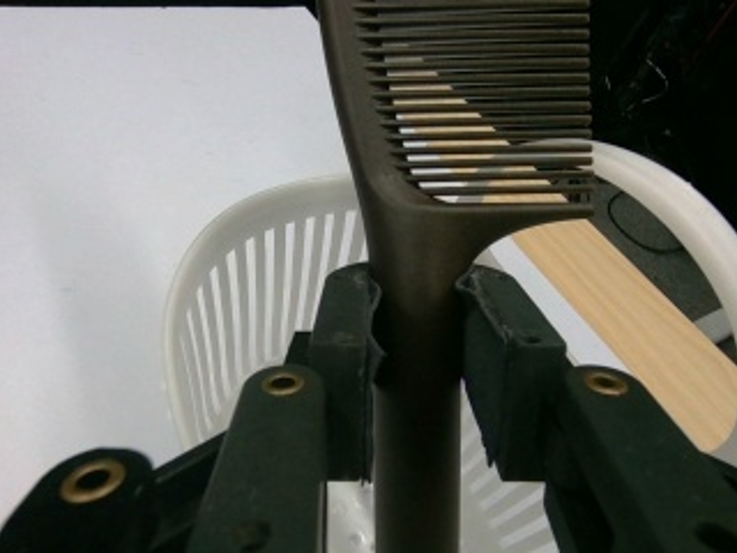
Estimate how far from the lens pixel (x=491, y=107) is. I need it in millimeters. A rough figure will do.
Approx. 85 mm

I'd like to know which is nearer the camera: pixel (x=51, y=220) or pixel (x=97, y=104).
Pixel (x=51, y=220)

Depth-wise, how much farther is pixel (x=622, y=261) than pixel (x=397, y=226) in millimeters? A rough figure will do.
Approx. 244 mm

